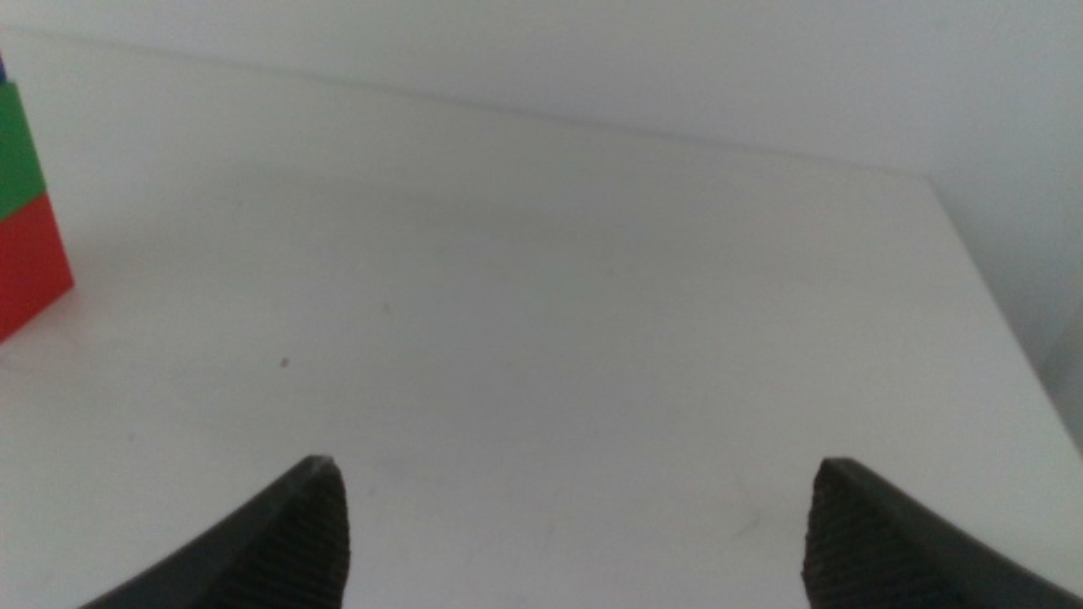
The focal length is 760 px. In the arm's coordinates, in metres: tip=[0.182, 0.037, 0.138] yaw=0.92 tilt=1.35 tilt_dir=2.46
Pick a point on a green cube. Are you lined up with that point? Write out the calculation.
Green cube: pixel (14, 149)
Spot straight below the gripper: below the image
Gap right in the image ≈ -0.227 m
Gap up in the image ≈ 0.227 m
Image right, in the arm's axes = (cos(yaw), sin(yaw)) = (cos(0.92), sin(0.92)) = (0.606, 0.796)
Image up, in the arm's axes = (-sin(yaw), cos(yaw)) = (-0.796, 0.606)
Move = gap right × image right + gap up × image up = -0.227 × (0.606, 0.796) + 0.227 × (-0.796, 0.606) = (-0.318, -0.043) m
Target = tip + move = (0.182, 0.037) + (-0.318, -0.043) = (-0.136, -0.006) m
Length of the move = √((-0.318)² + (-0.043)²) = 0.321 m
Lined up (within 0.02 m)? 0.321 ≥ 0.02, so no
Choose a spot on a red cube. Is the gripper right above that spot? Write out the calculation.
Red cube: pixel (31, 261)
Spot straight below the gripper: below the image
Gap right in the image ≈ -0.230 m
Gap up in the image ≈ 0.223 m
Image right, in the arm's axes = (cos(yaw), sin(yaw)) = (cos(0.92), sin(0.92)) = (0.606, 0.796)
Image up, in the arm's axes = (-sin(yaw), cos(yaw)) = (-0.796, 0.606)
Move = gap right × image right + gap up × image up = -0.230 × (0.606, 0.796) + 0.223 × (-0.796, 0.606) = (-0.317, -0.048) m
Target = tip + move = (0.182, 0.037) + (-0.317, -0.048) = (-0.135, -0.011) m
Length of the move = √((-0.317)² + (-0.048)²) = 0.321 m
Lined up (within 0.02 m)? 0.321 ≥ 0.02, so no
